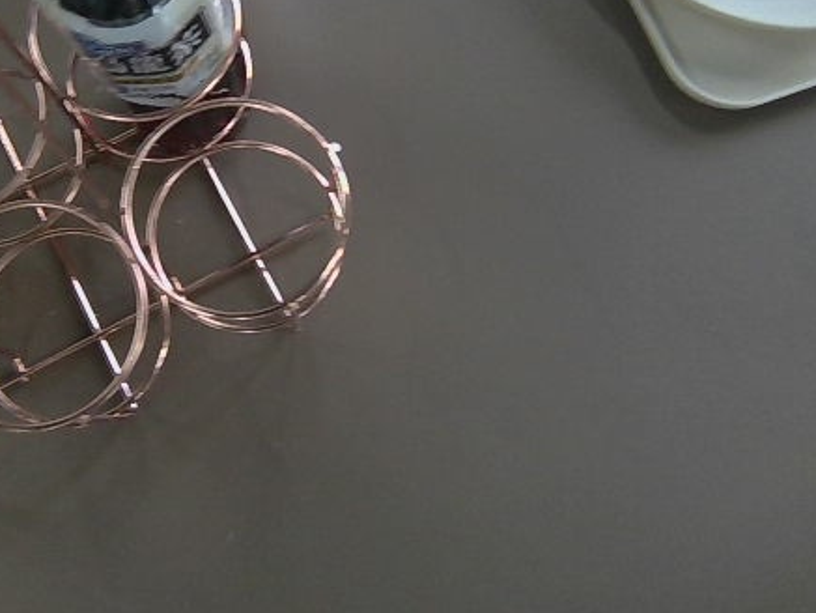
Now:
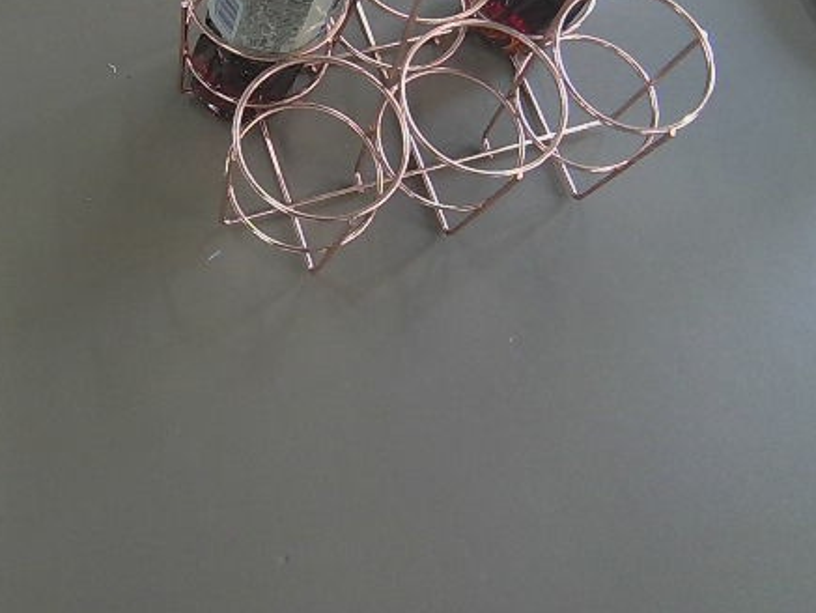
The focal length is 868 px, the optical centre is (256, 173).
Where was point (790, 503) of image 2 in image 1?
out of view
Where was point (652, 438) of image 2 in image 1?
out of view
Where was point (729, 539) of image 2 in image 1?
out of view
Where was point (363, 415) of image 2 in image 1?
out of view
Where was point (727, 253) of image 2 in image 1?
[500, 359]
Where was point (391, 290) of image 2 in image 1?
[74, 502]
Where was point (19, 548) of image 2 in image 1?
out of view
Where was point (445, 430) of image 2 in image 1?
out of view
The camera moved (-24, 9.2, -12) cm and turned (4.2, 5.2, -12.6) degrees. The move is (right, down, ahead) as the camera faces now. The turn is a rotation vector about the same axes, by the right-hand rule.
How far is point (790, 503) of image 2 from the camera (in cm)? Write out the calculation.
Same point in image 1: out of view, so can't triangulate
Depth ≈ 49.2 cm
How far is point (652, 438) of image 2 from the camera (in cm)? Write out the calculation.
Same point in image 1: out of view, so can't triangulate
Depth ≈ 49.8 cm
